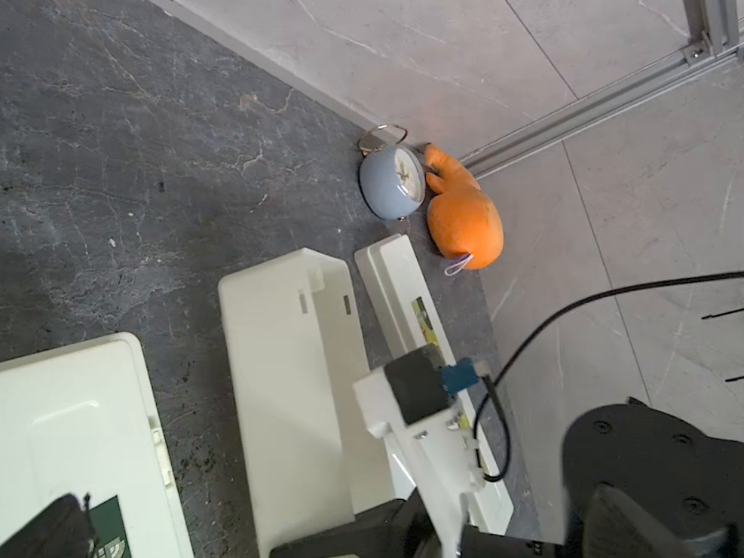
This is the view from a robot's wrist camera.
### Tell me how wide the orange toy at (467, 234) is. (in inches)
Looks like 3.4 inches.

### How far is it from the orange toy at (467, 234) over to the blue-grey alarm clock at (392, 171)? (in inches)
I get 6.3 inches.

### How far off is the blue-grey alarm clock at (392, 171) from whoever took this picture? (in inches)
Somewhere near 24.1 inches.

